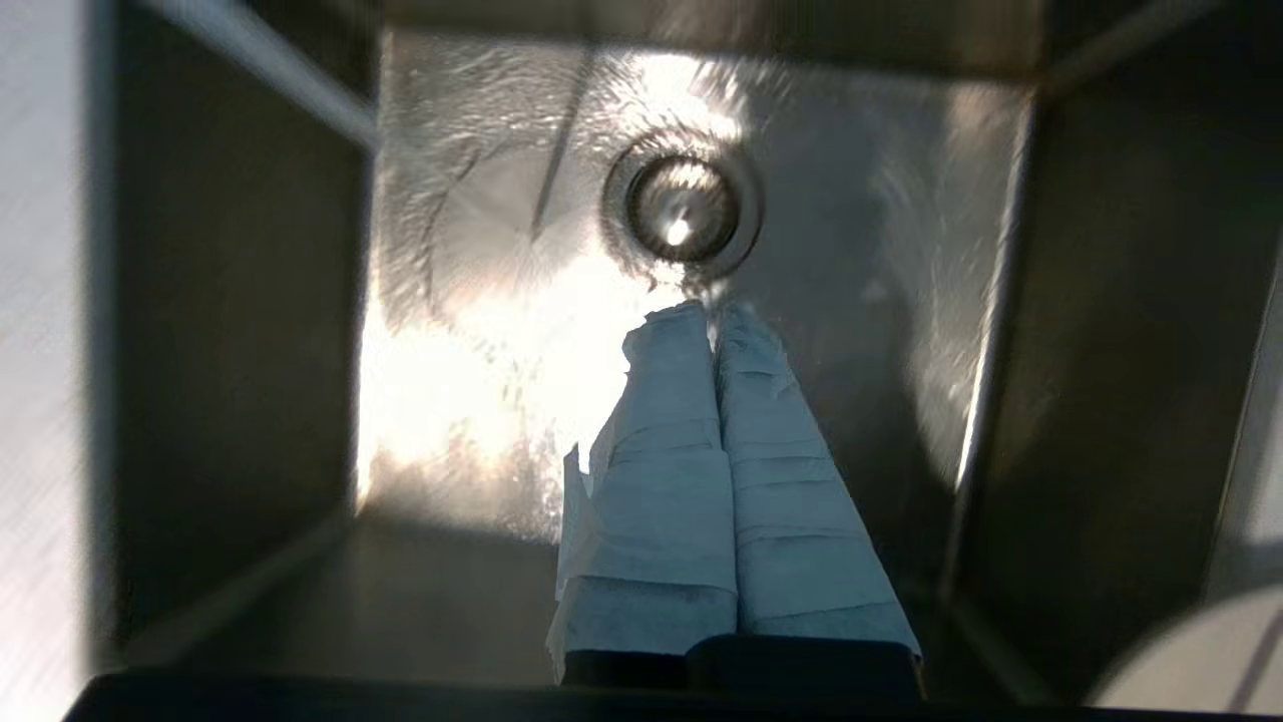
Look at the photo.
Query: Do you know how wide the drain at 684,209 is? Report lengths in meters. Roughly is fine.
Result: 0.12 meters.
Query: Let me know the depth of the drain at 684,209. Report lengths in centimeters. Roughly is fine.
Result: 48 centimeters.
